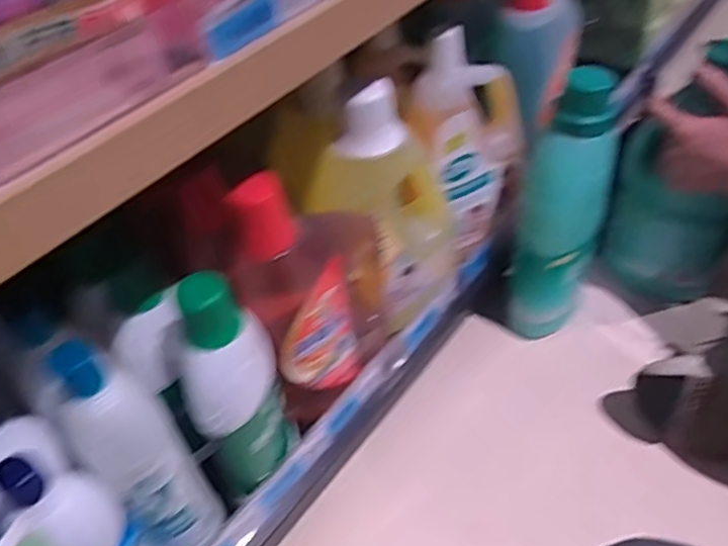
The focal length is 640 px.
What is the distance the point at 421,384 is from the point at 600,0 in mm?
683

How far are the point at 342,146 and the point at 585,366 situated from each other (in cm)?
42.3

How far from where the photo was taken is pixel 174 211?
1.638 feet

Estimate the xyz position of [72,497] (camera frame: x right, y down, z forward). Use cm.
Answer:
(-19.3, 14.8, 42.2)

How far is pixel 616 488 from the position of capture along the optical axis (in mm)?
759

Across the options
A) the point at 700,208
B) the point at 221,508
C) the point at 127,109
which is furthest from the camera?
the point at 700,208

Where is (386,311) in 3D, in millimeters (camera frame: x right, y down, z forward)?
(24, 41, 674)

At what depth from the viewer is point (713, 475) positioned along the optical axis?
676 mm

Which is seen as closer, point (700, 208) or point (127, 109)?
point (127, 109)

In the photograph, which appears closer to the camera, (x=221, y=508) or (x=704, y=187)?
(x=221, y=508)

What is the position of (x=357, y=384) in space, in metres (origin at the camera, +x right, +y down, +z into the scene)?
(-0.007, 0.115, 0.658)

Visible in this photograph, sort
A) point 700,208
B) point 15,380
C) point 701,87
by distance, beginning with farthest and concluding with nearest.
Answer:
point 700,208, point 701,87, point 15,380

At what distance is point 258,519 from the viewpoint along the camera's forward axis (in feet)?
1.899

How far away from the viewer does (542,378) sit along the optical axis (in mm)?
811

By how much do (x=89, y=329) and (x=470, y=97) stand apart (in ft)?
1.416

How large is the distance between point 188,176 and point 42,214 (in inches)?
5.44

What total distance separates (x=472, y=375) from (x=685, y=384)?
0.881 feet

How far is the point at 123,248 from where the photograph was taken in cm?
50.3

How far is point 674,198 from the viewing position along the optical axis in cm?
73.5

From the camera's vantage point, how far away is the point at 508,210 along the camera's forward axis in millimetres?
770

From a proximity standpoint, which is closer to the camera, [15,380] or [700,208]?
[15,380]

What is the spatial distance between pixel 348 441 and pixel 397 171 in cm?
28.3

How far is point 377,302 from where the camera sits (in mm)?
649
